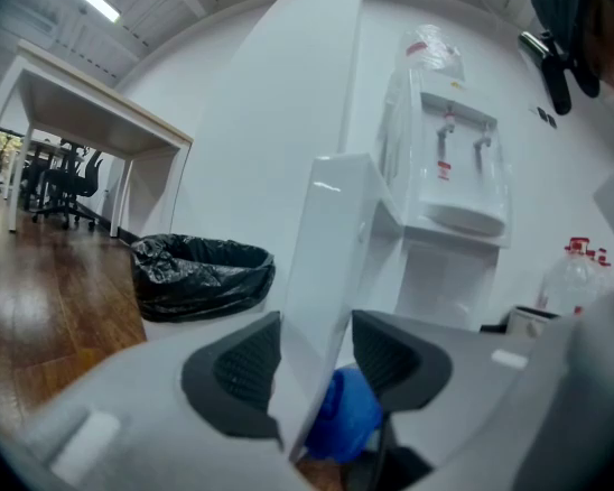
Question: Estimate depth: the spot at (449, 283).
A. 40.3 cm
B. 84.3 cm
C. 176.6 cm
D. 369.8 cm
Answer: A. 40.3 cm

Question: Estimate depth: the thin door panel located at (326, 271).
A. 14.3 cm
B. 31.8 cm
C. 9.6 cm
D. 21.3 cm
Answer: C. 9.6 cm

Question: Estimate depth: the spot at (307, 334).
A. 6.3 cm
B. 9.7 cm
Answer: B. 9.7 cm

Question: Estimate depth: the spot at (301, 133).
A. 40.2 cm
B. 19.6 cm
C. 4.6 cm
D. 9.5 cm
Answer: A. 40.2 cm

Question: Estimate depth: the spot at (458, 194).
A. 3.7 cm
B. 7.4 cm
C. 14.6 cm
D. 29.0 cm
Answer: D. 29.0 cm

Question: Estimate depth: the spot at (306, 112).
A. 77.6 cm
B. 39.6 cm
C. 20.2 cm
Answer: B. 39.6 cm

Question: Along the viewing direction, how far away is the spot at (278, 323)?
A. 9.2 cm
B. 17.3 cm
C. 32.5 cm
Answer: A. 9.2 cm

